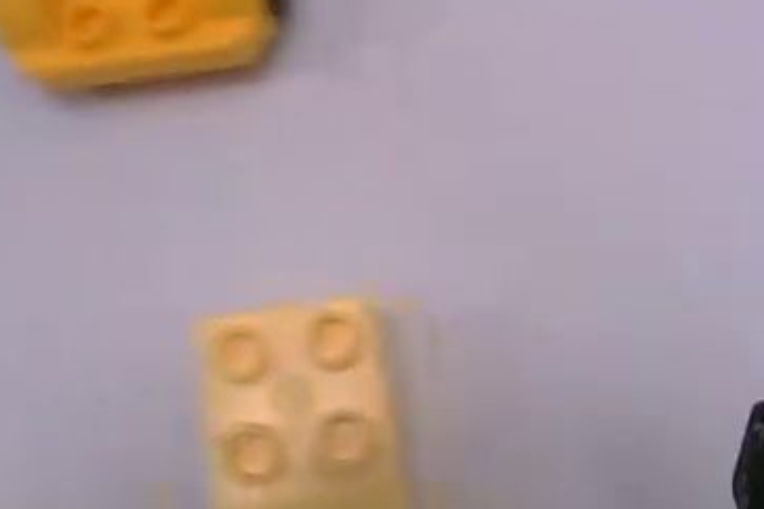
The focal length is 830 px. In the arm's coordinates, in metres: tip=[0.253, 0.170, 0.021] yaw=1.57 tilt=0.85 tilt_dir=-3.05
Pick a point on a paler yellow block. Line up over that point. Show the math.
Paler yellow block: pixel (308, 482)
Where the gripper would land: (364, 466)
Offset right in the picture ≈ -0.009 m
Offset up in the picture ≈ -0.003 m
Picture right, in the arm's axes = (cos(yaw), sin(yaw)) = (cos(1.57), sin(1.57)) = (0.001, 1.000)
Picture up, in the arm's axes = (-sin(yaw), cos(yaw)) = (-1.000, 0.001)
Move = offset right × picture right + offset up × picture up = -0.009 × (0.001, 1.000) + (-0.003) × (-1.000, 0.001) = (0.003, -0.009) m
Goal = tip + move = (0.253, 0.170) + (0.003, -0.009) = (0.256, 0.161) m
Length of the move = √(0.003² + (-0.009)²) = 0.009 m
Lined up to begin with (within 0.02 m)? 0.009 < 0.02, so yes
